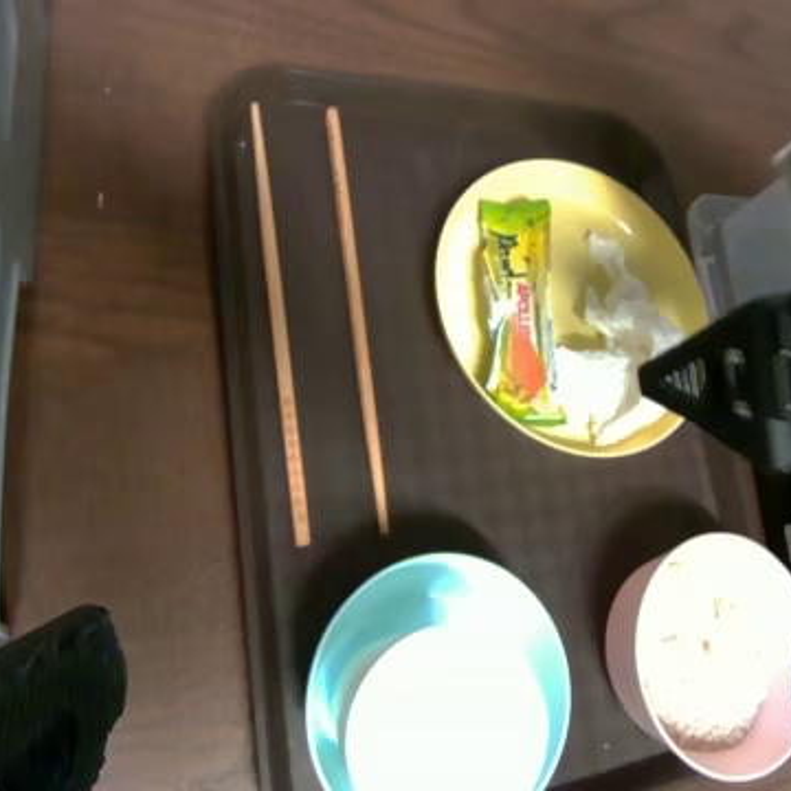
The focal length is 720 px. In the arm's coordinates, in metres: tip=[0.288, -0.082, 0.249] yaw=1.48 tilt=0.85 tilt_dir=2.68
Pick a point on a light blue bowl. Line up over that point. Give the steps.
Light blue bowl: at (440, 589)
Where the gripper would land: (224, 637)
Gap right in the image ≈ 0.085 m
Gap up in the image ≈ 0.022 m
Image right, in the arm's axes = (cos(yaw), sin(yaw)) = (cos(1.48), sin(1.48)) = (0.091, 0.996)
Image up, in the arm's axes = (-sin(yaw), cos(yaw)) = (-0.996, 0.091)
Move = gap right × image right + gap up × image up = 0.085 × (0.091, 0.996) + 0.022 × (-0.996, 0.091) = (-0.014, 0.087) m
Goal = tip + move = (0.288, -0.082) + (-0.014, 0.087) = (0.274, 0.005) m
Distance to move = √((-0.014)² + 0.087²) = 0.088 m
Lined up to begin with (within 0.02 m)? 0.088 ≥ 0.02, so no
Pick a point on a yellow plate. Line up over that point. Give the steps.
Yellow plate: at (596, 205)
Where the gripper would land: (224, 637)
Gap right in the image ≈ 0.198 m
Gap up in the image ≈ 0.265 m
Image right, in the arm's axes = (cos(yaw), sin(yaw)) = (cos(1.48), sin(1.48)) = (0.091, 0.996)
Image up, in the arm's axes = (-sin(yaw), cos(yaw)) = (-0.996, 0.091)
Move = gap right × image right + gap up × image up = 0.198 × (0.091, 0.996) + 0.265 × (-0.996, 0.091) = (-0.246, 0.221) m
Goal = tip + move = (0.288, -0.082) + (-0.246, 0.221) = (0.042, 0.139) m
Distance to move = √((-0.246)² + 0.221²) = 0.331 m
Lined up to begin with (within 0.02 m)? 0.331 ≥ 0.02, so no
